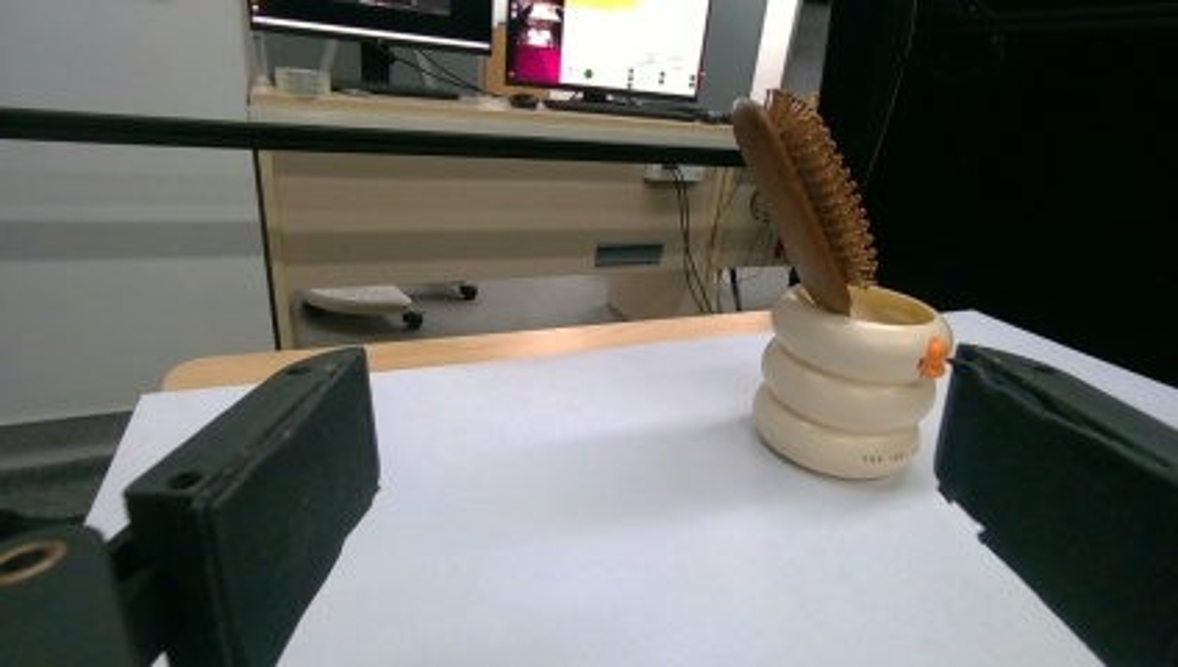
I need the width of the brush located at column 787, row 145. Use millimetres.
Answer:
45 mm
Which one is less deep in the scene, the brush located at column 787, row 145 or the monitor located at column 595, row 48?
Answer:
the brush
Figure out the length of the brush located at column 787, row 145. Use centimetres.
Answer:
10 cm
